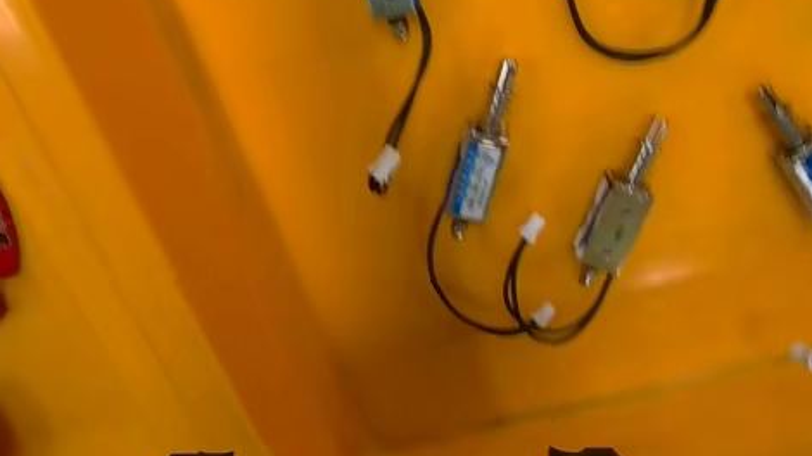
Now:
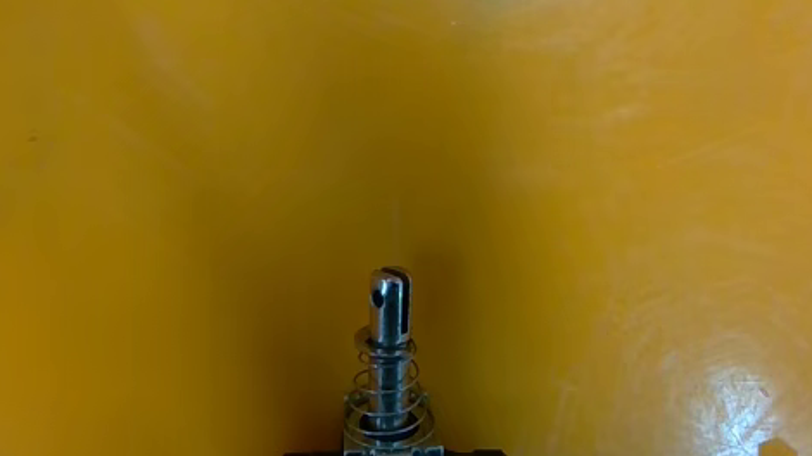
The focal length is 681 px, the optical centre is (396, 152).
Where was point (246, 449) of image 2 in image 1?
out of view
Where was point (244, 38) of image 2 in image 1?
out of view
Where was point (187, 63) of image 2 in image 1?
out of view
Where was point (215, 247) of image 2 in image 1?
out of view
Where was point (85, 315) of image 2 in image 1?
out of view
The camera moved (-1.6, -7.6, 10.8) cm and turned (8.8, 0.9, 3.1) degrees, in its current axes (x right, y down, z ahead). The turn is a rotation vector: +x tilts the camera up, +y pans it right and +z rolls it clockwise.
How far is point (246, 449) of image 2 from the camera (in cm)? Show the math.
Same point in image 1: out of view, so can't triangulate
Depth by eye ≈ 10.4 cm
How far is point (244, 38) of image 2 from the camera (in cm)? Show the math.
Same point in image 1: out of view, so can't triangulate
Depth by eye ≈ 9.1 cm
